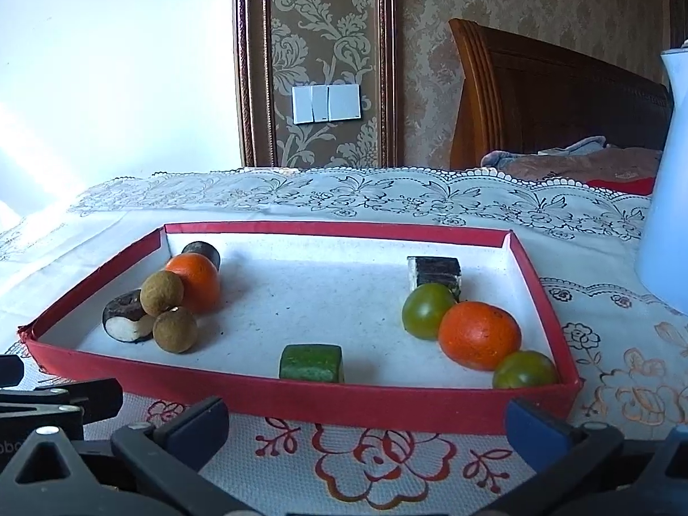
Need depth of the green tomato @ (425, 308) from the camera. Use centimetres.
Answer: Roughly 24.5 centimetres.
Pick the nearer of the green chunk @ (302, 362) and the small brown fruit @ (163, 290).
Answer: The green chunk is the nearer one.
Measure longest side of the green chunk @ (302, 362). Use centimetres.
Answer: Estimated 3.0 centimetres.
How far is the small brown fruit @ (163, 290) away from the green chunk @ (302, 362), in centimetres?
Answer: Looks like 11.9 centimetres.
